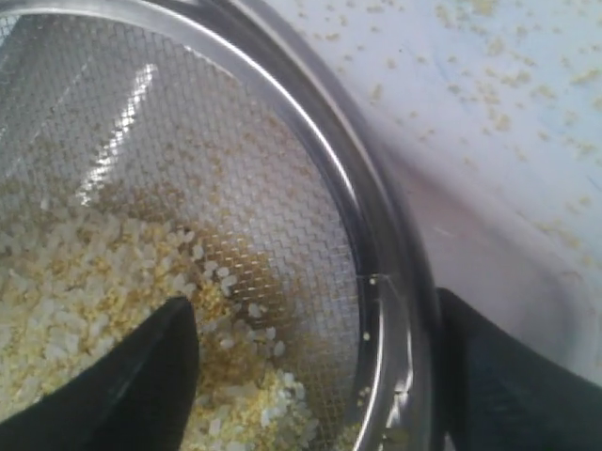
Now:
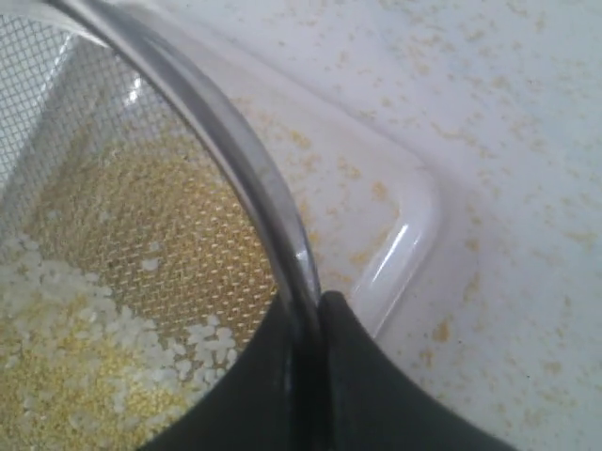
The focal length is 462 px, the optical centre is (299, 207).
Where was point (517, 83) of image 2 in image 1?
out of view
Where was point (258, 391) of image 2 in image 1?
on the gripper
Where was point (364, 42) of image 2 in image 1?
[413, 67]
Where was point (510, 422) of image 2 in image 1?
out of view
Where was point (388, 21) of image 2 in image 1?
[455, 36]
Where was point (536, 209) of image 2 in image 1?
out of view
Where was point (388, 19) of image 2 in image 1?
[457, 33]
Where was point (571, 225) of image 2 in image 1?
out of view
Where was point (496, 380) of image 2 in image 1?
out of view
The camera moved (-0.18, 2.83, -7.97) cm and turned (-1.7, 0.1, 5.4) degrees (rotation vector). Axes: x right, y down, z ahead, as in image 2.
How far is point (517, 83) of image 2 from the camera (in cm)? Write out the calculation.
Same point in image 1: out of view, so can't triangulate
Depth by eye ≈ 20.0 cm
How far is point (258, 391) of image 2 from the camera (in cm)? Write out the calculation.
Same point in image 1: it moves with the camera, so can't triangulate
Depth by eye ≈ 7.5 cm
